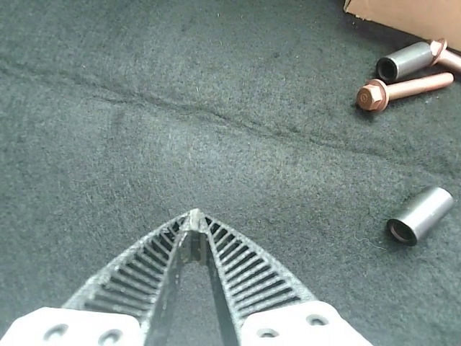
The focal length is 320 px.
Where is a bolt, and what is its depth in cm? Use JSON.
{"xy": [396, 91], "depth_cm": 20.3}
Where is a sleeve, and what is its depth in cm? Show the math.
Position in the image: (419, 217)
Edges: (395, 238), (445, 190)
Span in the image = √((445 − 395)² + (238 − 190)²) = 69 px
True span ≈ 3.7 cm
Depth = focal length × true span / span in the image = 320 × 3.7 / 69 = 17.2 cm
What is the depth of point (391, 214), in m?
0.181
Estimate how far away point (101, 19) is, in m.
0.213
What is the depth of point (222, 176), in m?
0.179
